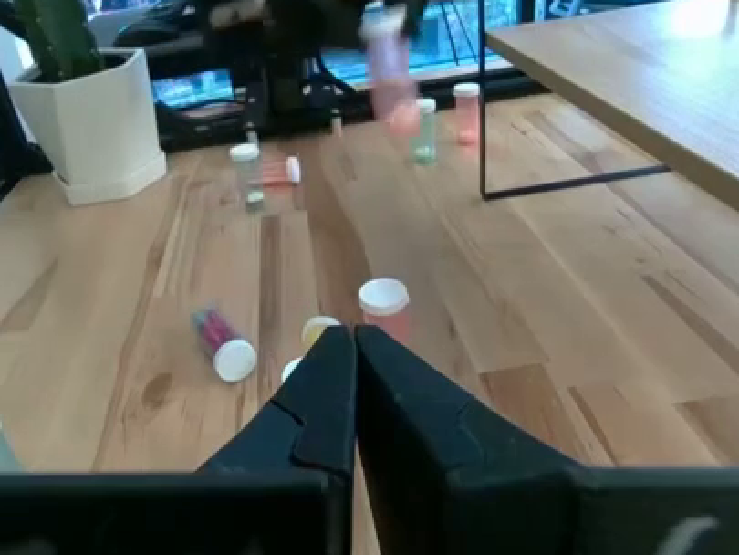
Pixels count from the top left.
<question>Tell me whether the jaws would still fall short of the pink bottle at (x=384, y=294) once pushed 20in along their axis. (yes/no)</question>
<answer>No.</answer>
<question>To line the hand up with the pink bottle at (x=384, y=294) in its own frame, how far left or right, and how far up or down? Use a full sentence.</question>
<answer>The alignment correction needed for the pink bottle at (x=384, y=294) in the gripper's own frame is 33mm to the right and 84mm down.</answer>
